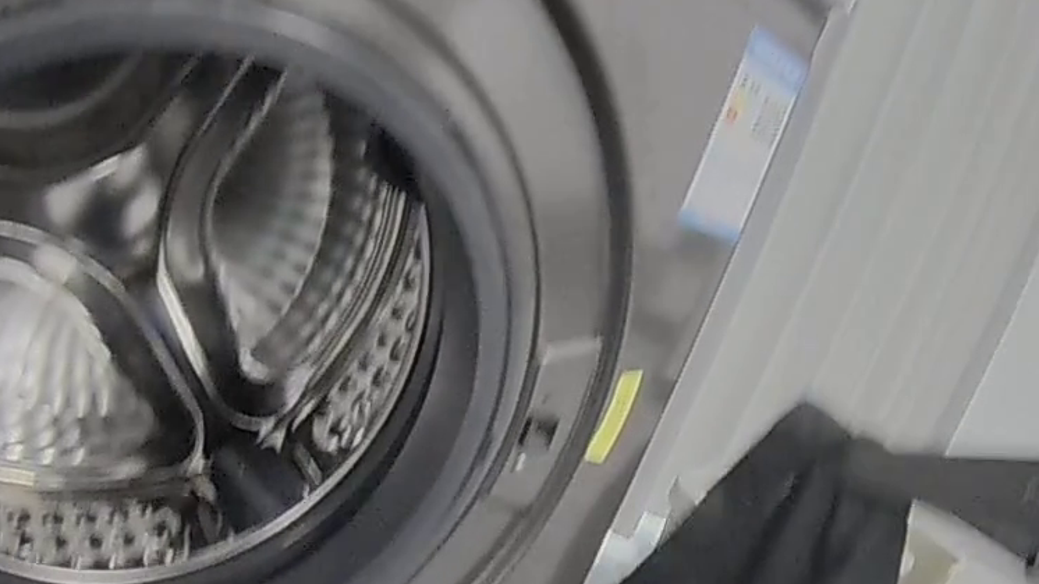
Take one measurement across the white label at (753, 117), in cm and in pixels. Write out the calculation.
Physical span ~ 12.1 cm
Endpoints: (706, 233), (783, 45)
Span in the image = sqrt((783 - 706)**2 + (233 - 45)**2) = 203 px
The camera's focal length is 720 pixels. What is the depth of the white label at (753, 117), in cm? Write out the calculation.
Depth = focal length * physical span / span in the image = 720 * 12.1 / 203 = 42.9 cm
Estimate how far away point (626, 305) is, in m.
0.405
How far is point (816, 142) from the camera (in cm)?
115.9
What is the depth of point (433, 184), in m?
0.307
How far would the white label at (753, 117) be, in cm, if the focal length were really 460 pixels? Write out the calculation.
Depth = focal length * physical span / span in the image = 460 * 12.1 / 203 = 27.4 cm
